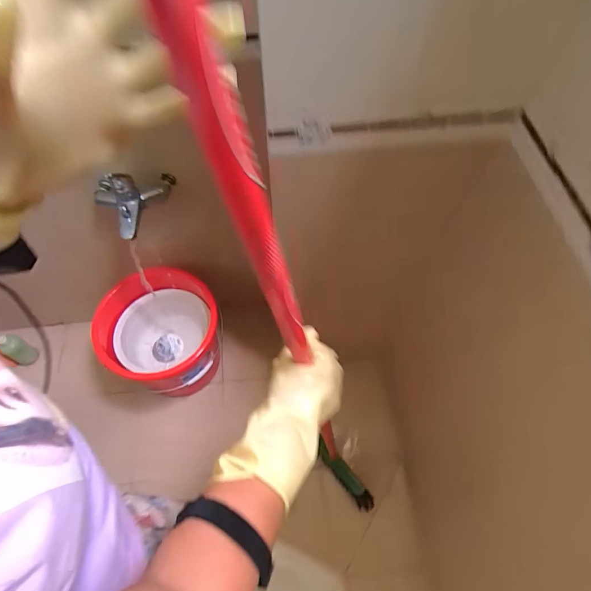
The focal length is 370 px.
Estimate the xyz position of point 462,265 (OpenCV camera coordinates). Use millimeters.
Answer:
(284, -50, 656)

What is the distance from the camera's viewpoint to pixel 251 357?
49.97 inches

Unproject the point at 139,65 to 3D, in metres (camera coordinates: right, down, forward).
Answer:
(-0.094, -0.138, 0.227)

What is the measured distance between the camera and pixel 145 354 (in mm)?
1167

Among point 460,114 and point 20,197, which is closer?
point 20,197

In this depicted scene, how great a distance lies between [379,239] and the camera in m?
0.64

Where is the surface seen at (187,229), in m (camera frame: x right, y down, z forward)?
(-0.328, -0.199, 1.116)

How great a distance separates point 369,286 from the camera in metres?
0.70

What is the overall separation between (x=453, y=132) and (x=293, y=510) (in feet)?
3.71

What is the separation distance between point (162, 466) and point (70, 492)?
1115mm

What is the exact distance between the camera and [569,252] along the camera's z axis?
0.62 metres

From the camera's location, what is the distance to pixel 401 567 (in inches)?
39.36

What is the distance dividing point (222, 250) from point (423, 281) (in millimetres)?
662

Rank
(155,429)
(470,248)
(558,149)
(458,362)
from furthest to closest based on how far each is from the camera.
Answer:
(155,429) > (458,362) > (470,248) > (558,149)

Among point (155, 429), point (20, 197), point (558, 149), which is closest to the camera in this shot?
point (20, 197)

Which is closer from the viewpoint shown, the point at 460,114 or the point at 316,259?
the point at 460,114

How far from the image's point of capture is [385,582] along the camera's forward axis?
1001 millimetres

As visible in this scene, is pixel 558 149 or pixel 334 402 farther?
pixel 558 149

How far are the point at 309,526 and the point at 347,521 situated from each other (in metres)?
0.12

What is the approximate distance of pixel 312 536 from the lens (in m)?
1.12

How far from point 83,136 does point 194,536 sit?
29.8 cm

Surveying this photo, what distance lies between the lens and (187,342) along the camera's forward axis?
46.98 inches

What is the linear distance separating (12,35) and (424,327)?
0.73 meters
